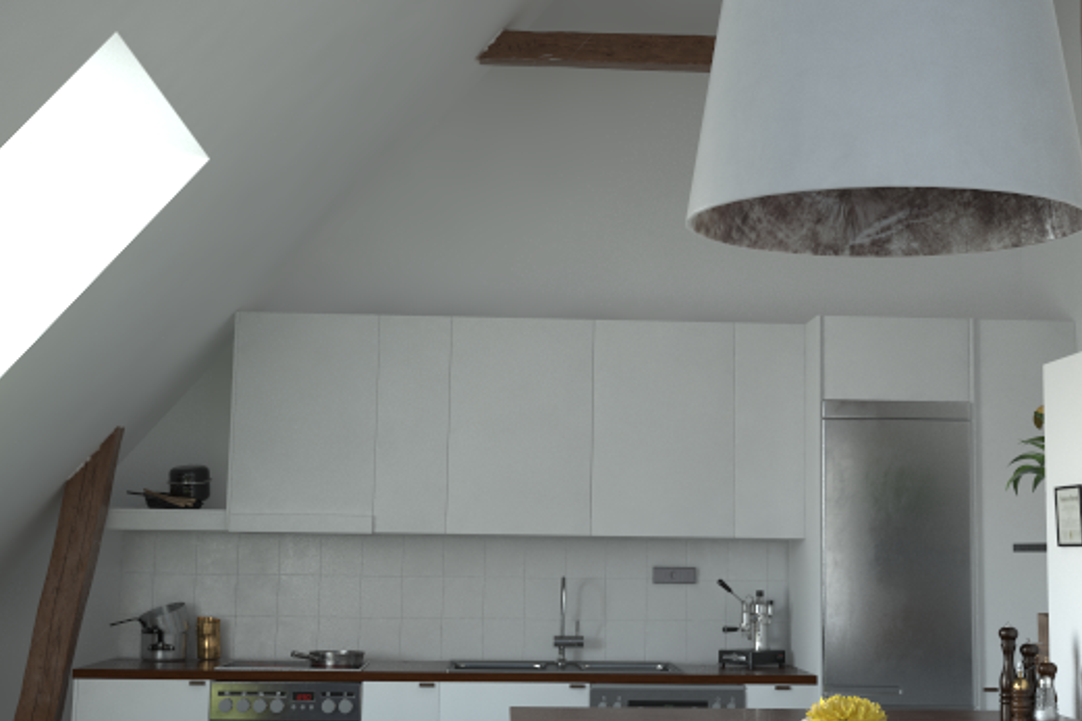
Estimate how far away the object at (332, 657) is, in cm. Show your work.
Endpoints: (291, 657), (364, 658)
True span ≈ 30.3 cm
Apparent span = √((364 − 291)² + (658 − 657)²) = 73 px
Focal length ≈ 1840 px
Distance = focal length × true span ÷ apparent span = 1840 × 30.3 ÷ 73 = 763.7 cm
